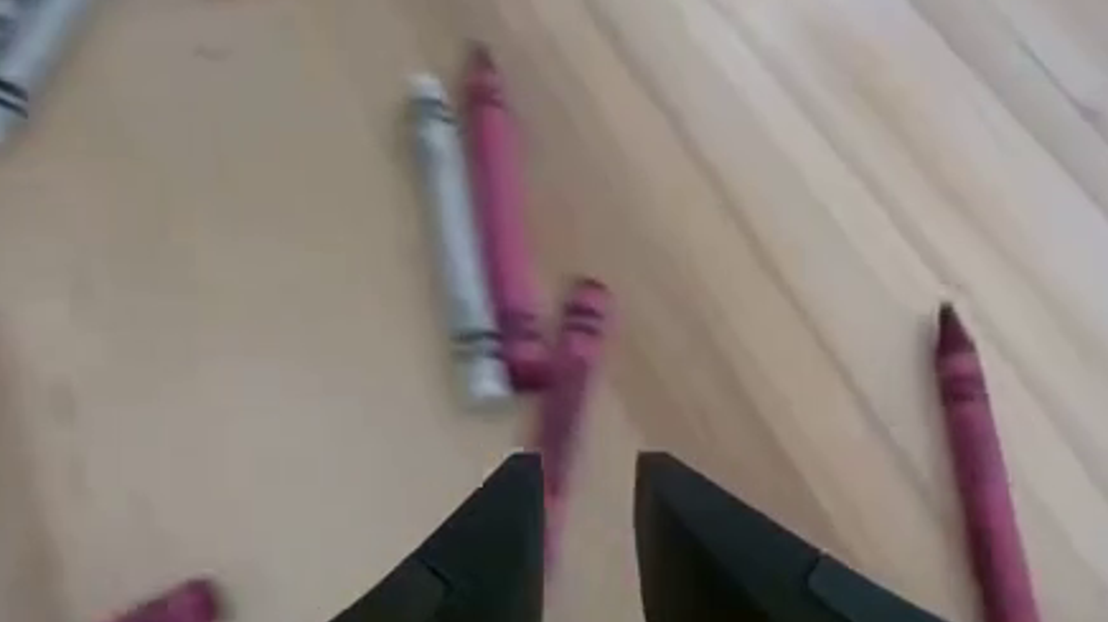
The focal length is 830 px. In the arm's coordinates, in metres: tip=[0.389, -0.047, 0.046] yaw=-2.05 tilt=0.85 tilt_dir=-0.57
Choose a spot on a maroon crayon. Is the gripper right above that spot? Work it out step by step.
Maroon crayon: pixel (573, 374)
Where the gripper would land: (546, 569)
Offset right in the picture ≈ 0.005 m
Offset up in the picture ≈ 0.039 m
Picture right, in the arm's axes = (cos(yaw), sin(yaw)) = (cos(-2.05), sin(-2.05)) = (-0.461, -0.887)
Picture up, in the arm's axes = (-sin(yaw), cos(yaw)) = (0.887, -0.461)
Move = offset right × picture right + offset up × picture up = 0.005 × (-0.461, -0.887) + 0.039 × (0.887, -0.461) = (0.032, -0.022) m
Goal = tip + move = (0.389, -0.047) + (0.032, -0.022) = (0.421, -0.069) m
Distance to move = √(0.032² + (-0.022)²) = 0.039 m
Lined up (within 0.02 m)? 0.039 ≥ 0.02, so no
